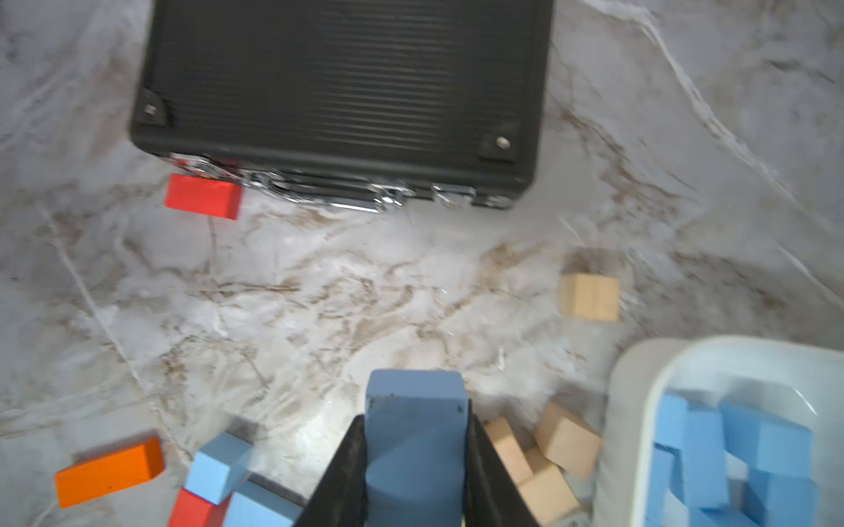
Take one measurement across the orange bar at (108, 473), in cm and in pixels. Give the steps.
True span ≈ 3.0 cm
Opposite edges: (103, 456), (115, 491)
Apparent span = sqrt((115 - 103)^2 + (491 - 456)^2) = 37 px
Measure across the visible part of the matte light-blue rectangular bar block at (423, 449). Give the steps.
True span ≈ 2.7 cm
Opposite edges: (366, 448), (464, 450)
Apparent span = sqrt((464 - 366)^2 + (450 - 448)^2) = 98 px
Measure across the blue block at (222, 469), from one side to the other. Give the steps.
True span ≈ 4.2 cm
Opposite edges: (195, 456), (243, 479)
Apparent span = sqrt((243 - 195)^2 + (479 - 456)^2) = 53 px
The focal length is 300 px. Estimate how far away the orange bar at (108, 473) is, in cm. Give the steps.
Depth = focal length * true span / apparent span = 300 * 3.0 / 37 = 24.3 cm
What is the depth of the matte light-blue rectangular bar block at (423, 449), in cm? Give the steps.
Depth = focal length * true span / apparent span = 300 * 2.7 / 98 = 8.3 cm
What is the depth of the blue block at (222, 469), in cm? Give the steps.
Depth = focal length * true span / apparent span = 300 * 4.2 / 53 = 23.8 cm
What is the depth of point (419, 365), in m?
0.24
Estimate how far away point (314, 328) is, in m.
0.26
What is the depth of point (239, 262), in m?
0.27
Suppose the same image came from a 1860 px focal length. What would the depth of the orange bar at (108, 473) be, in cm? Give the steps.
Depth = focal length * true span / apparent span = 1860 * 3.0 / 37 = 150.8 cm
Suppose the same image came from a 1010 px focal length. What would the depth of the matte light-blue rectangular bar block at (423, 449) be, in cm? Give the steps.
Depth = focal length * true span / apparent span = 1010 * 2.7 / 98 = 27.8 cm
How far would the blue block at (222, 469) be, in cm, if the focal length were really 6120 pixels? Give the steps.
Depth = focal length * true span / apparent span = 6120 * 4.2 / 53 = 485.0 cm
